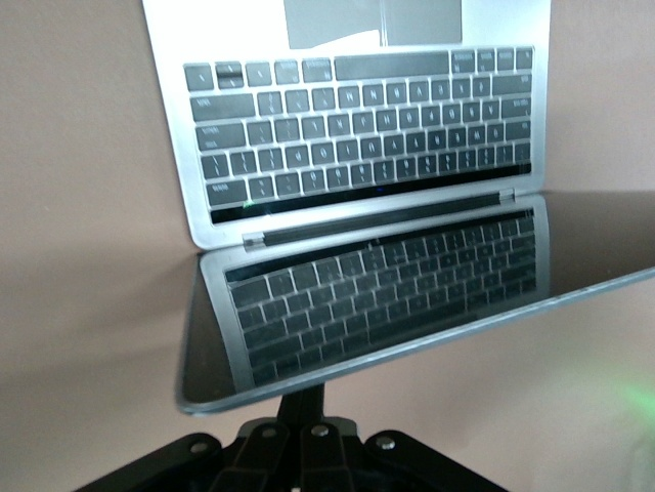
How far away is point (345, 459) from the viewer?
99mm

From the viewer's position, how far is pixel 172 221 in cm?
27.1

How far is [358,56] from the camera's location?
27.9 cm

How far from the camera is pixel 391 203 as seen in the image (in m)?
0.315

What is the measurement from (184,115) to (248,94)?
0.142ft

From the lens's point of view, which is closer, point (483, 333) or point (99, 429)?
point (99, 429)

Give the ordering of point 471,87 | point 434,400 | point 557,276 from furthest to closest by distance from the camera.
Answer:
point 434,400, point 471,87, point 557,276

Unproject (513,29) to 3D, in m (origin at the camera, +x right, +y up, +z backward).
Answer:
(0.145, 0.175, -0.312)

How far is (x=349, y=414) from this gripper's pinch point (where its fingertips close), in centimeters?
21.4

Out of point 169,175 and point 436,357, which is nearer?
point 169,175

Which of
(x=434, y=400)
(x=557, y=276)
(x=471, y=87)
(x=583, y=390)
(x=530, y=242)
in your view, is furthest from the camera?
(x=583, y=390)

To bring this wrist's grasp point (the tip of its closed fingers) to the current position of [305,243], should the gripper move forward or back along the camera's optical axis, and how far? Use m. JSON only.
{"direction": "forward", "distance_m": 0.119}

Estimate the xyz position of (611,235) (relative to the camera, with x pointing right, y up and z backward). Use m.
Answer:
(0.169, 0.009, -0.236)

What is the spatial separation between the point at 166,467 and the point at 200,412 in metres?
0.018

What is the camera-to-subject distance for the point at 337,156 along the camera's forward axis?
29.2 centimetres

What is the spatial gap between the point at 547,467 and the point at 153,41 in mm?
583

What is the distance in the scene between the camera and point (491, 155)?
1.094 feet

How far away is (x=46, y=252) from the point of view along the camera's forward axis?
0.825ft

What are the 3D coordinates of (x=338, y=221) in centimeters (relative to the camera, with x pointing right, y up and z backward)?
(0.6, 2.2, -30.5)

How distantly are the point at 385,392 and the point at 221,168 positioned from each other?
9.60 inches

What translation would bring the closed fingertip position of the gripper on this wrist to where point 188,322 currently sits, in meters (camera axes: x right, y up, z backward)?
(-0.053, 0.030, -0.012)

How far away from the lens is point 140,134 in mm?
252

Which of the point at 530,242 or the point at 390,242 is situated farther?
the point at 390,242

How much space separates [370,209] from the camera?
0.310 meters

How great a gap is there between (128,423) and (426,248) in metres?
0.254

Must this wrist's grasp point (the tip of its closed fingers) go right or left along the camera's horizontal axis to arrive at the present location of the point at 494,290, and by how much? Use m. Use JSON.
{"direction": "right", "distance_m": 0.086}

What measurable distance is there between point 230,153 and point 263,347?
15.8 cm
